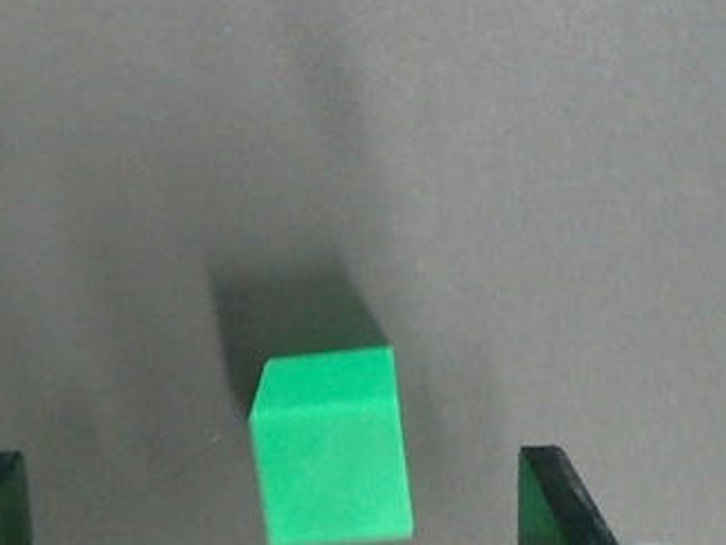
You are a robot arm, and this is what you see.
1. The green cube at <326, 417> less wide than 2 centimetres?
No.
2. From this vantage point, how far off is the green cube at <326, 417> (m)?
Around 0.201 metres.
